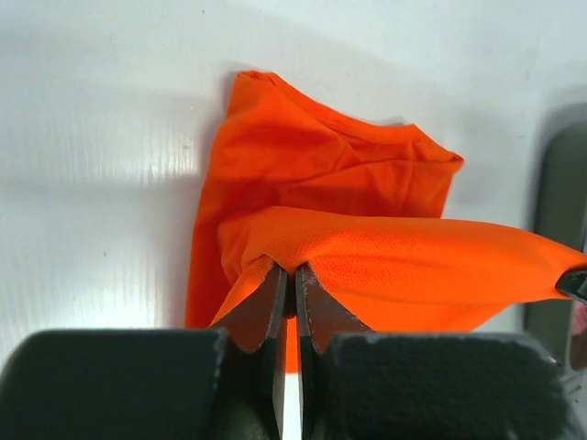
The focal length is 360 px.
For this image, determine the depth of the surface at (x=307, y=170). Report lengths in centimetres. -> 26.8 cm
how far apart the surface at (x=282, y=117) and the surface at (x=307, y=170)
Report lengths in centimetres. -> 4.6 cm
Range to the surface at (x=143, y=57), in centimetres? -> 20.6 cm
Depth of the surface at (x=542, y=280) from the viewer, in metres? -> 0.238 m
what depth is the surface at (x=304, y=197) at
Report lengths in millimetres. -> 270 mm
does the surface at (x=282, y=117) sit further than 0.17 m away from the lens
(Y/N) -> Y
